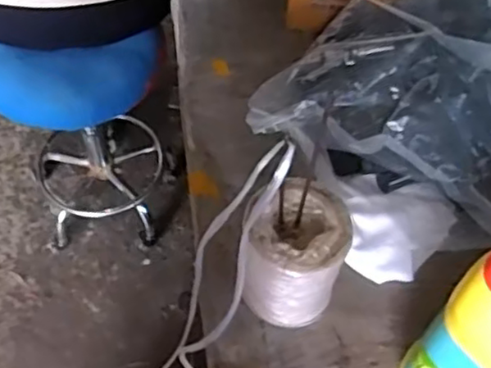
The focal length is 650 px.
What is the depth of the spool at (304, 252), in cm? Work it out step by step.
Edges: (321, 188), (268, 324)
Real span ≈ 11.4 cm
Span in pixels = √((321 - 268)² + (324 - 188)²) = 146 px
Distance from the camera = focal length · real span / span in pixels = 650 · 11.4 / 146 = 50.8 cm
